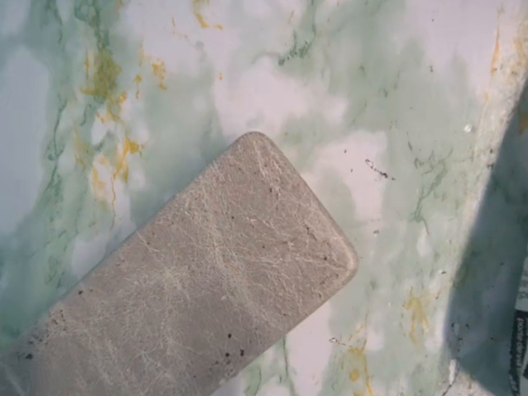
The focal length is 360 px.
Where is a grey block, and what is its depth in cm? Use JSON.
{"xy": [240, 258], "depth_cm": 14.2}
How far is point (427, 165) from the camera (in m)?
0.161
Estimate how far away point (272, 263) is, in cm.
14.0
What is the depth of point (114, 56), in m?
0.176
